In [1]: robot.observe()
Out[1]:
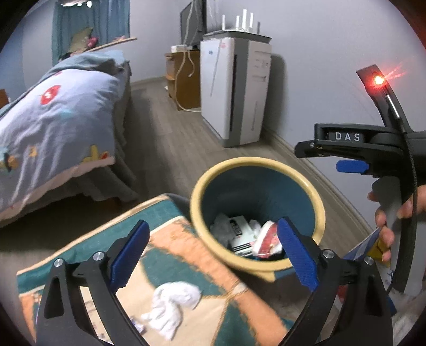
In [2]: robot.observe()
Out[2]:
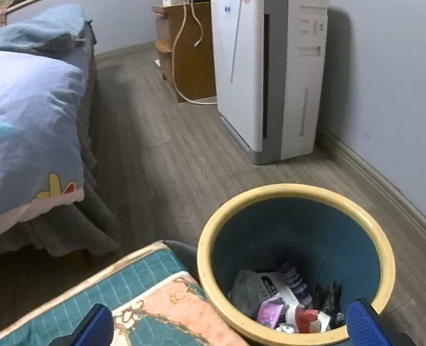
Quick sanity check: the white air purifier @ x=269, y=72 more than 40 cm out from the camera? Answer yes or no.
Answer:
Yes.
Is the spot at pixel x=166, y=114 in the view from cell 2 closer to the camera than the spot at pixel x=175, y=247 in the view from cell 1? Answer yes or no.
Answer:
No.
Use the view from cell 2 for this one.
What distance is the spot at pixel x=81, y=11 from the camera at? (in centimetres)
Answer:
125.7
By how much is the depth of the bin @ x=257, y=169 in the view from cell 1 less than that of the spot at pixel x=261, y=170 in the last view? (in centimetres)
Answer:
54.9
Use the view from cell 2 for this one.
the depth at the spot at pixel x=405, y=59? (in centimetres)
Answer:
57.1
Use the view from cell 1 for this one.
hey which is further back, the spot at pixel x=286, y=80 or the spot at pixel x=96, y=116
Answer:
spot at pixel x=286, y=80
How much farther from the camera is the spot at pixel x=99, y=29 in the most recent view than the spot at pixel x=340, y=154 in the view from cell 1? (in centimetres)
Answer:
240.7
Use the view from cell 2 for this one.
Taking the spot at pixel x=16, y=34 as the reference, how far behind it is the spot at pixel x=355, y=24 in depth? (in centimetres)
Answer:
16.3
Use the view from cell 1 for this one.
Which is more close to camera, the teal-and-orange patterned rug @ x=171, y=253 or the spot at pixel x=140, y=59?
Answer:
teal-and-orange patterned rug @ x=171, y=253
